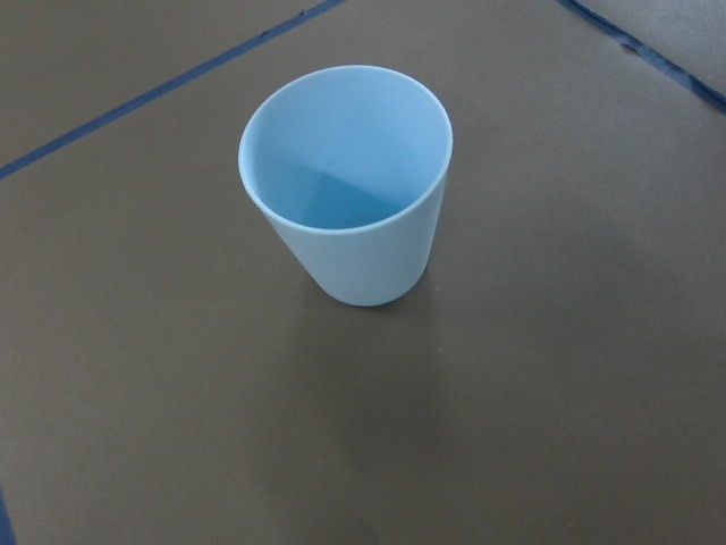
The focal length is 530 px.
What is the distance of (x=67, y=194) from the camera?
0.998 ft

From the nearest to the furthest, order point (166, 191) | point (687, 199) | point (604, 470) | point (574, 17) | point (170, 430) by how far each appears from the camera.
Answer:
1. point (604, 470)
2. point (170, 430)
3. point (687, 199)
4. point (166, 191)
5. point (574, 17)

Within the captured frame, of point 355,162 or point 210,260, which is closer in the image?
point 355,162

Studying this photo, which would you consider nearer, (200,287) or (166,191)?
(200,287)

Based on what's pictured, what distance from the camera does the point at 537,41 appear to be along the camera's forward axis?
315 millimetres

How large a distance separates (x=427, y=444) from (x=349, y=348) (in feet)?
0.18

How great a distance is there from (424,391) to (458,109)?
162mm

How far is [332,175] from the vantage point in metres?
0.24

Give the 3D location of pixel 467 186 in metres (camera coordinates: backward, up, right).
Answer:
(-0.271, 0.046, 0.054)

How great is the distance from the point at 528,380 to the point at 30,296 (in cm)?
25.0

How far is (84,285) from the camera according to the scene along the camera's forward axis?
0.896 ft

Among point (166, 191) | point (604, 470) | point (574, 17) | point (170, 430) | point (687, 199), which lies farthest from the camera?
point (574, 17)

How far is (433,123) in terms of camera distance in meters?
0.20

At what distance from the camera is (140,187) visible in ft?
0.98

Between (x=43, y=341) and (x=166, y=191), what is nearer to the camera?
(x=43, y=341)

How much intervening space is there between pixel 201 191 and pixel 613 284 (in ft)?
0.71

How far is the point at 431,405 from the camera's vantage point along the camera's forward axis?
0.22 metres

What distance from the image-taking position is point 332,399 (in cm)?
22.9

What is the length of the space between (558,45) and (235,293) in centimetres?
23.5

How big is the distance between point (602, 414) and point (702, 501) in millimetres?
44

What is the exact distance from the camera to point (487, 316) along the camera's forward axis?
0.24m

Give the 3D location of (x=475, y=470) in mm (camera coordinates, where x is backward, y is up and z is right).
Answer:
(-208, -77, 44)

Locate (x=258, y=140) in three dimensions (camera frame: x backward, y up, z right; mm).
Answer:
(-201, 52, -40)
